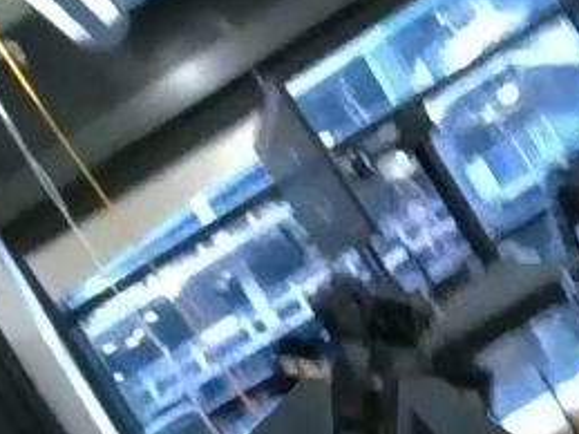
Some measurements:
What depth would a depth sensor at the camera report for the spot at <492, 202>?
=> approx. 3.81 metres
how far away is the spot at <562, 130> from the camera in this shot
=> approx. 3.79 metres
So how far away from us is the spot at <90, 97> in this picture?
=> approx. 4.11 metres
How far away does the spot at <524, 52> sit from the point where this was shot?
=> approx. 3.85 metres
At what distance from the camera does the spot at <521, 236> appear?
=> approx. 3.76 metres
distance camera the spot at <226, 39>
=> approx. 4.10 metres
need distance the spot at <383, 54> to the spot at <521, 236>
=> approx. 1.25 metres
